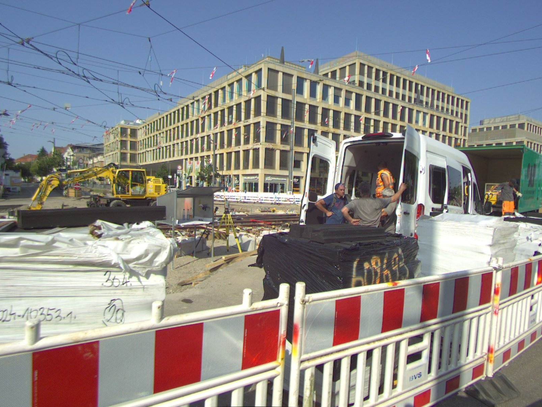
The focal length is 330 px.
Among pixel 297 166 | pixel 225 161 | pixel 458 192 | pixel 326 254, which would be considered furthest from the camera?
pixel 225 161

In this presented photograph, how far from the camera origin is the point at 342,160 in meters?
7.44

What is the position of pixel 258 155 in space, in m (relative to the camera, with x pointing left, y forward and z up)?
(1.91, 49.01, 6.76)

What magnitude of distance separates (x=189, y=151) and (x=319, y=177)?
2572 inches

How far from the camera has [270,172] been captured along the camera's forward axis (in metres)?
50.7

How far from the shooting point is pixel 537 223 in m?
4.99

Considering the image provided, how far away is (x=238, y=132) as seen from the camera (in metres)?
53.4

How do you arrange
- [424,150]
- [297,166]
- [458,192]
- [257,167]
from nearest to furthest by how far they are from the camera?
1. [424,150]
2. [458,192]
3. [257,167]
4. [297,166]

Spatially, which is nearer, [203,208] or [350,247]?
[350,247]

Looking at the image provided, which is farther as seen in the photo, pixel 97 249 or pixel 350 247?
pixel 350 247

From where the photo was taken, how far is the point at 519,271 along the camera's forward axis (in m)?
3.33

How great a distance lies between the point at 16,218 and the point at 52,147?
50.7 m

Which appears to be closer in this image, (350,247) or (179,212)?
(350,247)

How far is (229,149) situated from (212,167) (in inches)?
275

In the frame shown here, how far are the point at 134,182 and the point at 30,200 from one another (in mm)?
8233

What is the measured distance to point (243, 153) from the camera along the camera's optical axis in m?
52.9

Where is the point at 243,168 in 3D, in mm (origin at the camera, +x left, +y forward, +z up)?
(4326, 52157, 5348)

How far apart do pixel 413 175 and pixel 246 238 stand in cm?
625

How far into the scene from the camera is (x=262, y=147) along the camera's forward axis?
49126 millimetres

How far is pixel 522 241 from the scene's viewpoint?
5153 mm

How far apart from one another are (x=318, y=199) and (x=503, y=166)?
55.6 ft

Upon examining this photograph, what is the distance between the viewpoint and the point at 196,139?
66.4 metres

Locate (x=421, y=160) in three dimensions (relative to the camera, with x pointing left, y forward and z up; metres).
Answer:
(-2.79, 6.35, 0.77)
